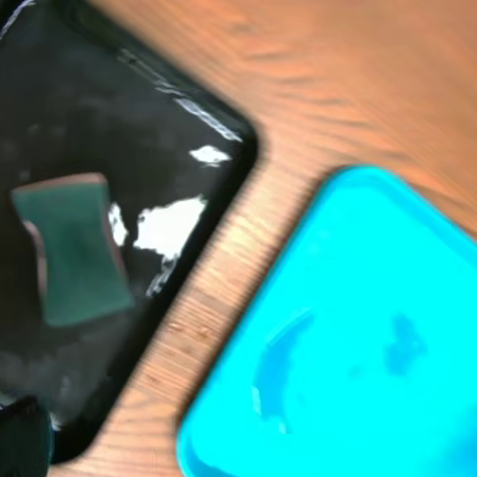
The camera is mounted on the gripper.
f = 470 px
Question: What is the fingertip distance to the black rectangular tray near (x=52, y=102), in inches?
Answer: 12 in

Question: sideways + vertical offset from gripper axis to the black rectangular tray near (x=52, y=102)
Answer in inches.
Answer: left: 6 in; up: 1 in

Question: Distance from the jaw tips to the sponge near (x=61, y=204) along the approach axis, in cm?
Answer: 23 cm

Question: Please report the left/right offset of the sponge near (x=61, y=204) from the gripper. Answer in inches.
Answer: left: 5 in

